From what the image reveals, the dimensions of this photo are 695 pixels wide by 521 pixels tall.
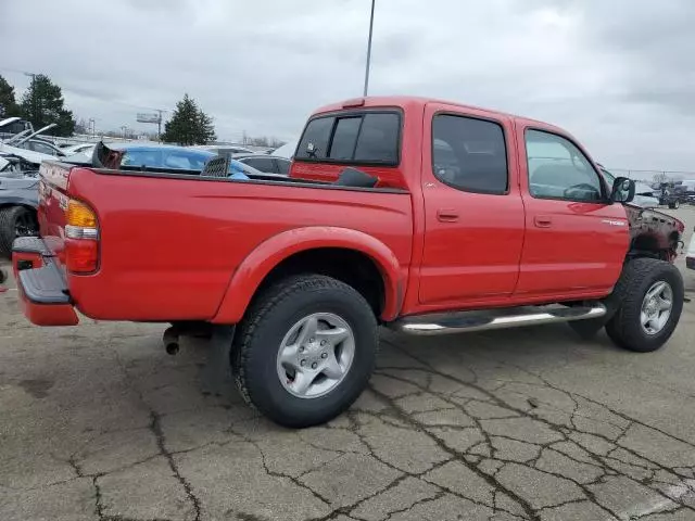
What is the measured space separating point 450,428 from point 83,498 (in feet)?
6.48

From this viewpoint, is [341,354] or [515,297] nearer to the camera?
[341,354]

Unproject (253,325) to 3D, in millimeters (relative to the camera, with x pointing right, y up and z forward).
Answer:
(-493, -339, 3129)

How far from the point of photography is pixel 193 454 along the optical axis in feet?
9.96

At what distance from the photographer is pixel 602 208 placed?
472 centimetres

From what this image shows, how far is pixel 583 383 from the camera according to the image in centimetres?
442

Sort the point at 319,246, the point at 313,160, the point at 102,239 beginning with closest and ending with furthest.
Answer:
the point at 102,239 → the point at 319,246 → the point at 313,160

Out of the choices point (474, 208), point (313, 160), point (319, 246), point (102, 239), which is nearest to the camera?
point (102, 239)

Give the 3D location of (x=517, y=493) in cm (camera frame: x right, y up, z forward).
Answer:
(80, -110, 282)

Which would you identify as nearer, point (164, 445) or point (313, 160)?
point (164, 445)

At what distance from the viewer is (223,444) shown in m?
3.16

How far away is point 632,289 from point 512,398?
5.88ft

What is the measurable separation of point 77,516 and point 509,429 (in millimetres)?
2328

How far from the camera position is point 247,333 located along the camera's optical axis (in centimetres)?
313

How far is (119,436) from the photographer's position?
319 centimetres

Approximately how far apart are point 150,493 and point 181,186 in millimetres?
1404

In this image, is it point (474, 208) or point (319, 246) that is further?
point (474, 208)

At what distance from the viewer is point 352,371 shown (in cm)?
347

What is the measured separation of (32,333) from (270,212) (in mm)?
3004

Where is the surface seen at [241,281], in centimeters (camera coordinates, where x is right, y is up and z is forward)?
(-53, -11, 301)

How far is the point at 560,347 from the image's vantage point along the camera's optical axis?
5.38 metres

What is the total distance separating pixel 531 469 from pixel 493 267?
1417mm

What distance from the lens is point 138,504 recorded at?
8.42 feet
